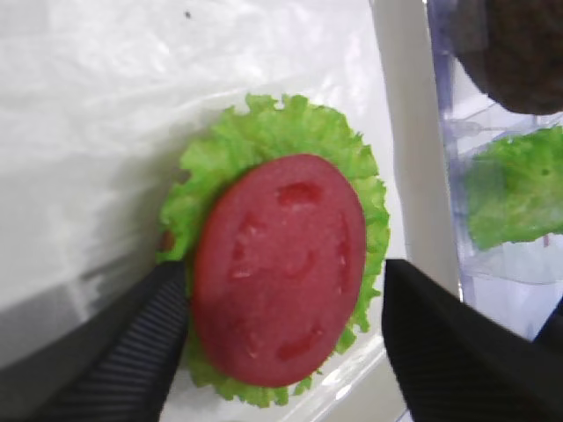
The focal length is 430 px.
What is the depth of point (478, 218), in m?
0.29
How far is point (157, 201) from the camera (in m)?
0.15
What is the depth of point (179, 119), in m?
0.15
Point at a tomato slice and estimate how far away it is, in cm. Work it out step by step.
Location: (280, 257)
Edge pixels: (255, 384), (301, 154)
Apparent size = √((301 - 255)² + (384 - 154)²) = 235 px
Physical size ≈ 8.0 cm
Distance from the camera = focal length × physical size / apparent size = 430 × 8.0 / 235 = 14.6 cm
